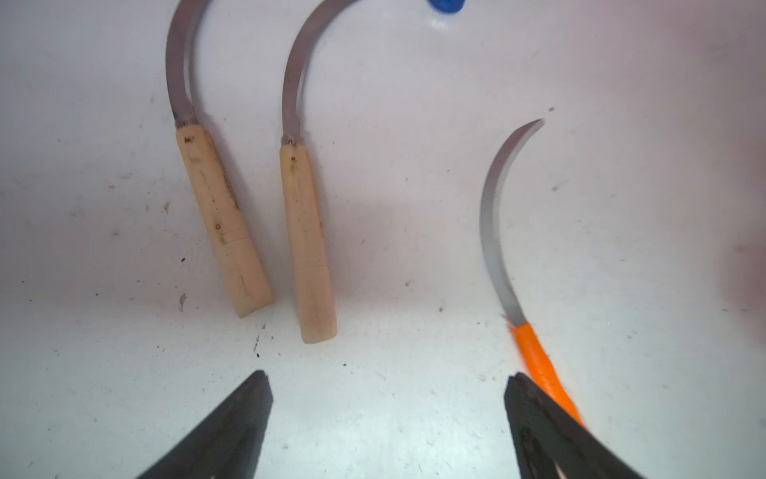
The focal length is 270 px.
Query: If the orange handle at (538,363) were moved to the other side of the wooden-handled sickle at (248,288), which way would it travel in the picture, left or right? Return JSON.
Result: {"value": "left"}
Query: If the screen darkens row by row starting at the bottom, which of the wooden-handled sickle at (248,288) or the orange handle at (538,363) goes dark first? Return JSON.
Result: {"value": "the orange handle"}
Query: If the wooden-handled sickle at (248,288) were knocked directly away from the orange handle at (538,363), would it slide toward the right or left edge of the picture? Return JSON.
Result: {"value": "left"}
